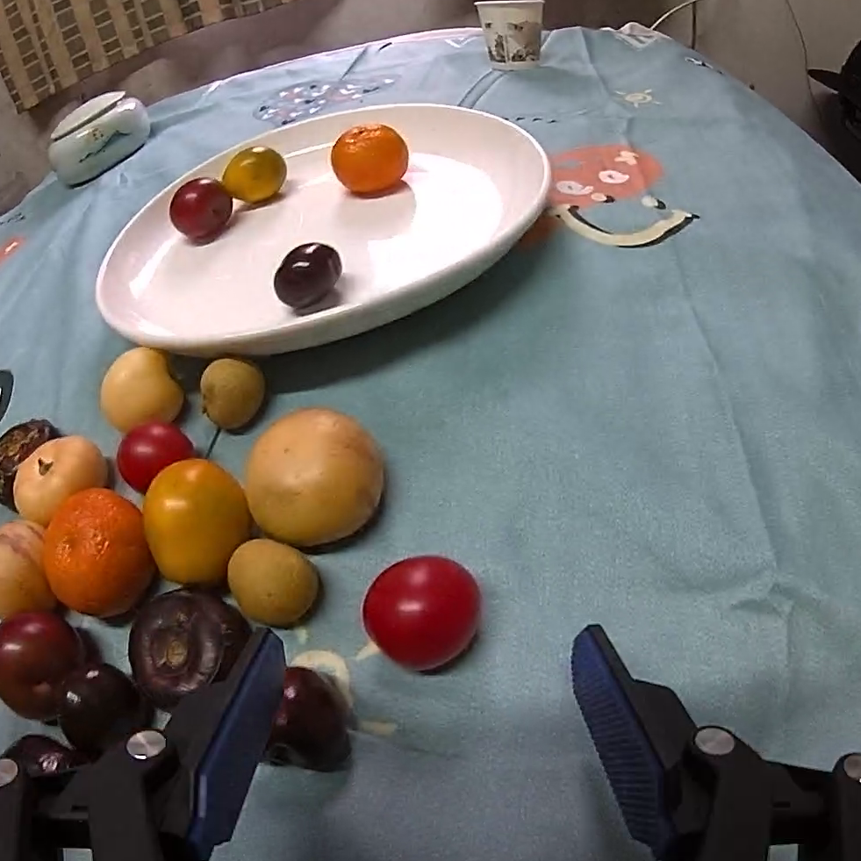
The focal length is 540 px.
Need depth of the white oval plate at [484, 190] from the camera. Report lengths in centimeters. 26.6
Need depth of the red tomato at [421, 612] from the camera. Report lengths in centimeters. 13.6
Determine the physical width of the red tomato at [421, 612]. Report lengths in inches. 1.2
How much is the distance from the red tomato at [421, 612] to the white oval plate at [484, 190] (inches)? 9.6
